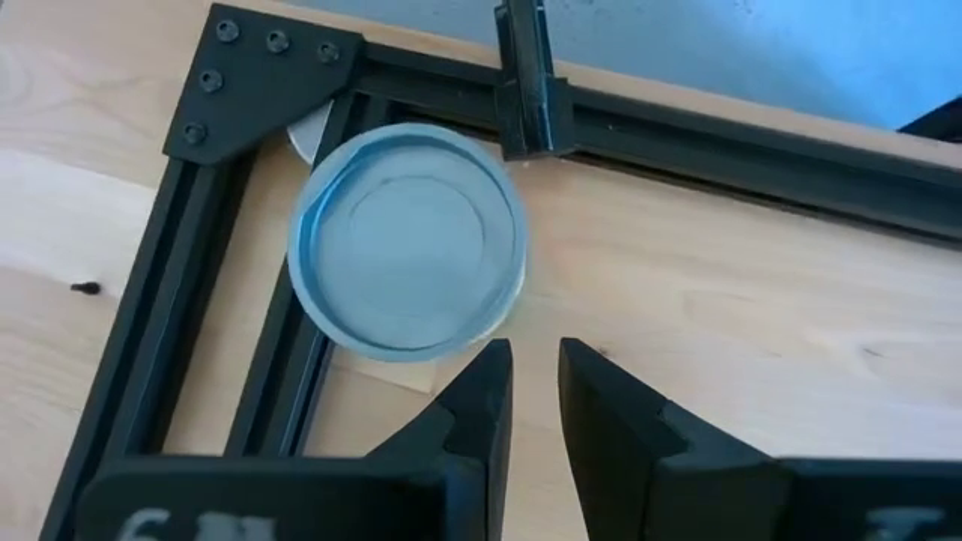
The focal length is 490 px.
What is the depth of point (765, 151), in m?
0.17
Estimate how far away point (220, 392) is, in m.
0.18
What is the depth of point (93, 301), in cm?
19.2
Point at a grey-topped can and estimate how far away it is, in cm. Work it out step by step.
Location: (409, 239)
Edges: (289, 242), (528, 242)
Size in the image = 528 - 289 = 239 px
Actual size ≈ 6.3 cm
Depth = focal length × actual size / size in the image = 490 × 6.3 / 239 = 12.9 cm
